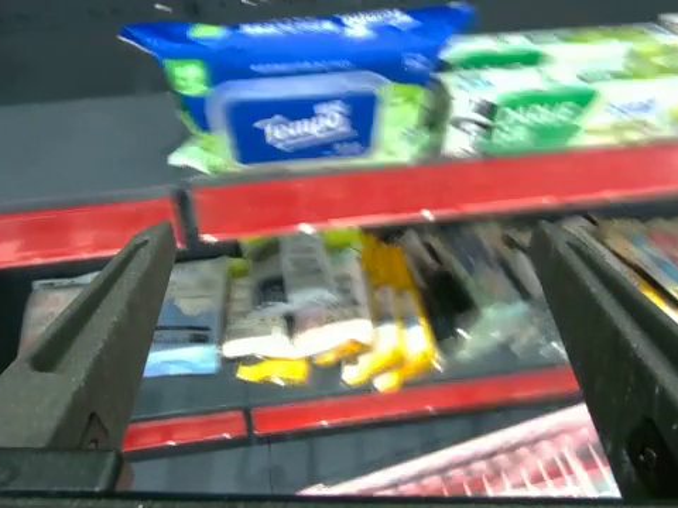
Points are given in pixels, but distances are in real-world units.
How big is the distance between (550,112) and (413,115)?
0.355ft

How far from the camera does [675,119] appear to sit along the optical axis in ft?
1.214

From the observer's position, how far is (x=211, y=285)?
701 millimetres

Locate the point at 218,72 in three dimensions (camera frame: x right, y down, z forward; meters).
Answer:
(-0.071, -0.106, 0.266)

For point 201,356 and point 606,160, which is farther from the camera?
point 201,356

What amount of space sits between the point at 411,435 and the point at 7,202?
76.5 centimetres

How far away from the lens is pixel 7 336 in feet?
2.354

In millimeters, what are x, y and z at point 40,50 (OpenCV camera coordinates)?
(-322, -220, 480)

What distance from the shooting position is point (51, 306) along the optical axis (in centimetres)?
70.8

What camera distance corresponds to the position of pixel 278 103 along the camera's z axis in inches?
11.07

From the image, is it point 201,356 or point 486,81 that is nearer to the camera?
point 486,81

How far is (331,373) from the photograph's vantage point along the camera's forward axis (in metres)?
0.669

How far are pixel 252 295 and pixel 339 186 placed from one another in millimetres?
378

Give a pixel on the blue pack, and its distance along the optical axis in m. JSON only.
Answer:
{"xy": [302, 92], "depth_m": 0.278}

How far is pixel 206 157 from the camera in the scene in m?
0.320

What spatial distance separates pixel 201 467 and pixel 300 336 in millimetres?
300

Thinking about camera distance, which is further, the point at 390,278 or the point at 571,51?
the point at 390,278

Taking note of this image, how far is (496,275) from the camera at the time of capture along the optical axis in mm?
714
